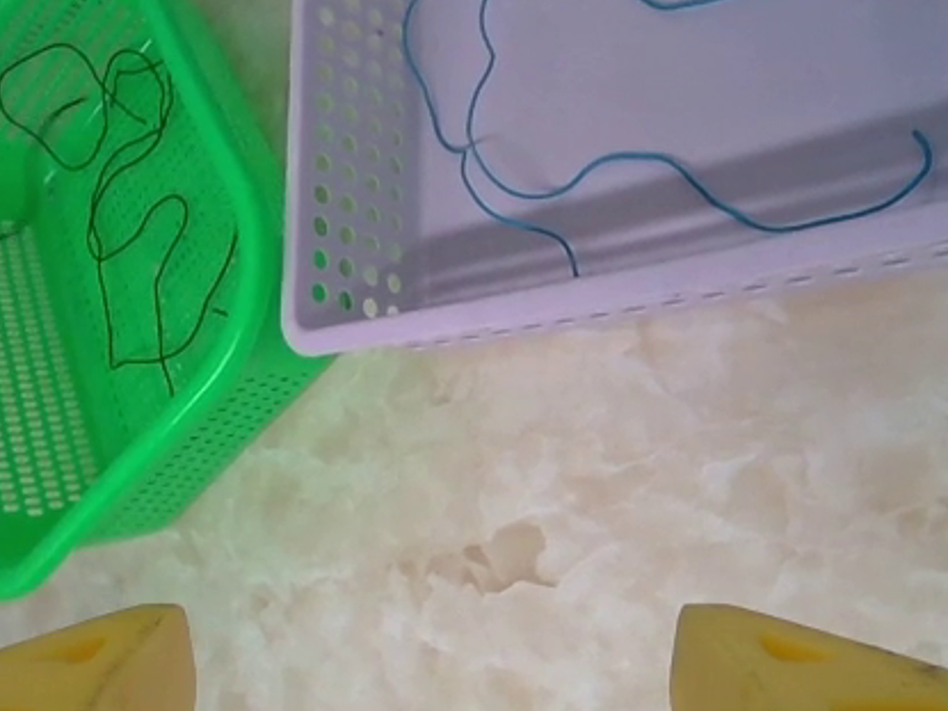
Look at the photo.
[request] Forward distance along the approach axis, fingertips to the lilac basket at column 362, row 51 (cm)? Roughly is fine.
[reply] 37
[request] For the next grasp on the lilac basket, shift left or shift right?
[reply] left
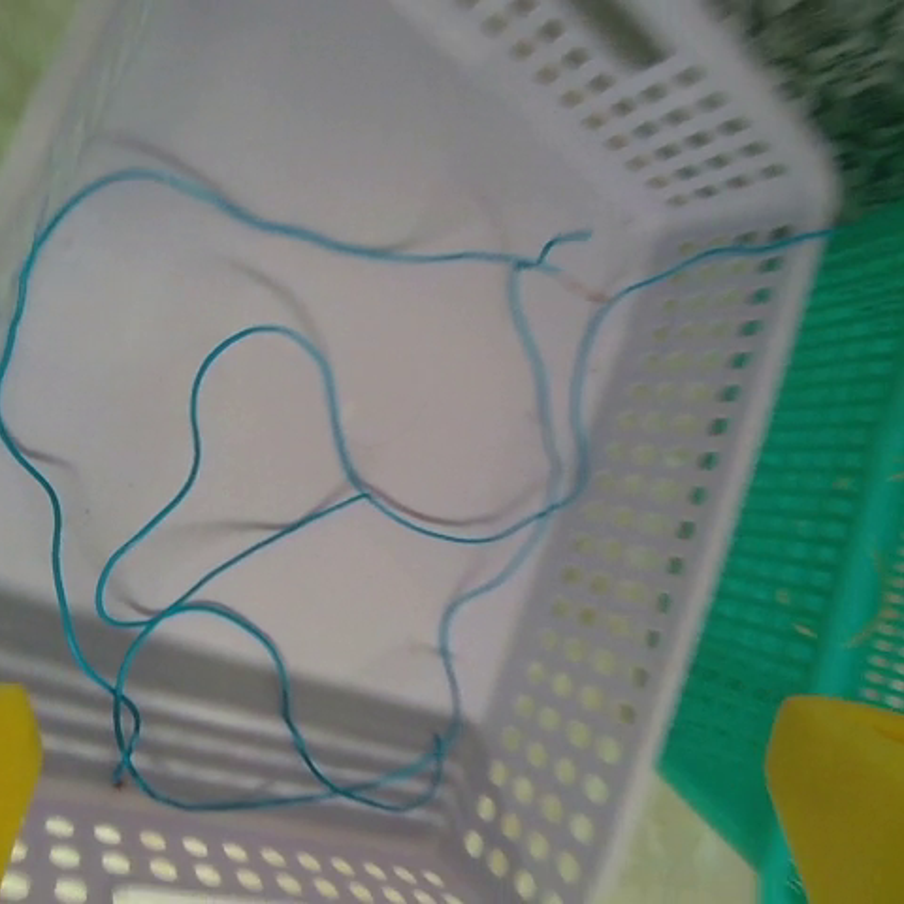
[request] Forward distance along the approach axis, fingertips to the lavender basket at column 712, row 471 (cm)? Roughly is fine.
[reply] 19
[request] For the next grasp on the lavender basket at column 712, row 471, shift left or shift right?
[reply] right
